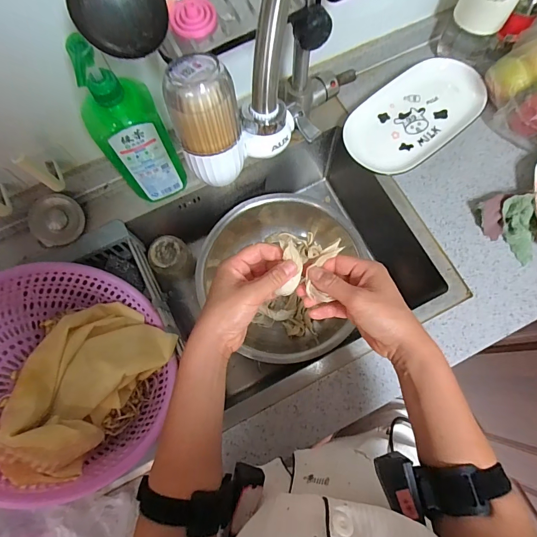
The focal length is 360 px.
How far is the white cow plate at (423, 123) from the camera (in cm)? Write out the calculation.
Opposite edges: (354, 159), (475, 69)
Physical size ≈ 27.0 cm
Size in the image = √((475 − 354)² + (159 − 69)²) = 151 px
Depth = focal length × physical size / size in the image = 360 × 27.0 / 151 = 64.4 cm
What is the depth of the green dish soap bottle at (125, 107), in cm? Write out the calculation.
Opposite edges: (77, 32), (162, 199)
Physical size ≈ 25.8 cm
Size in the image = √((162 − 77)² + (199 − 32)²) = 187 px
Depth = focal length × physical size / size in the image = 360 × 25.8 / 187 = 49.7 cm
